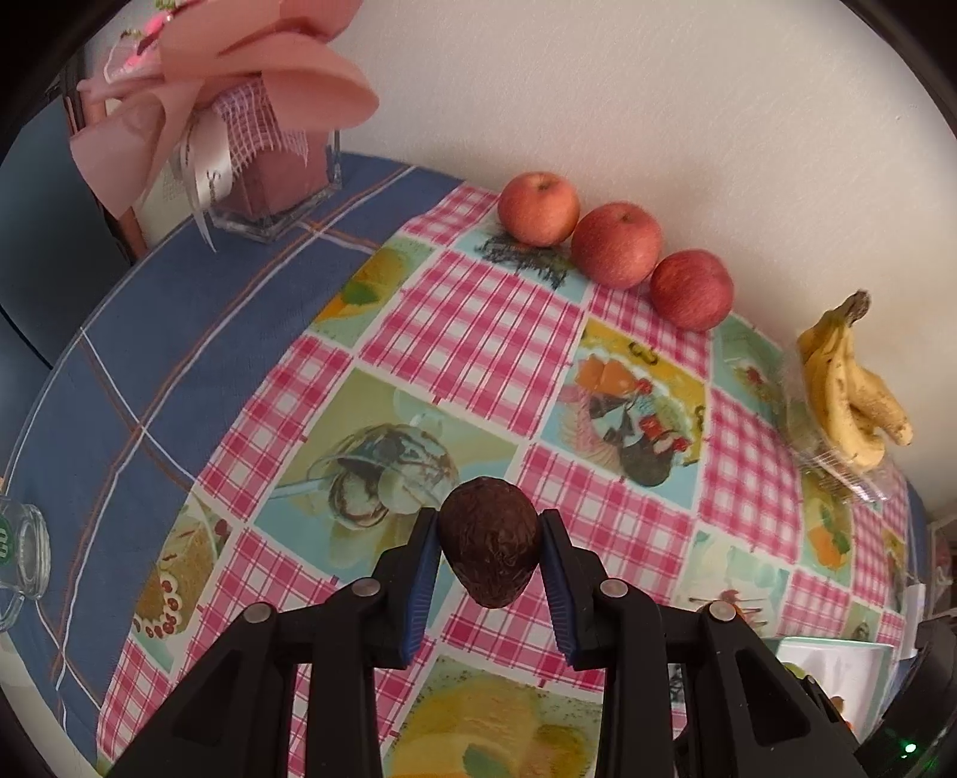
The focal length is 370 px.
Edge to edge, how wide is the dark wrinkled fruit at (x=490, y=530), in inches?
1.2 inches

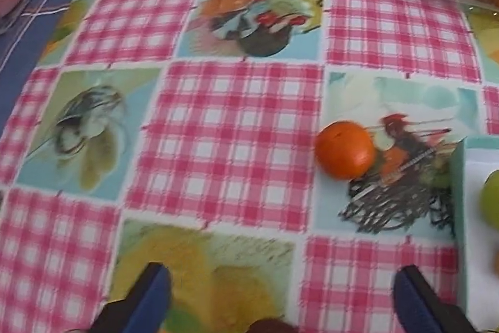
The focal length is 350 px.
Edge to edge, how wide is the orange at (x=344, y=147), in inches?
1.3 inches

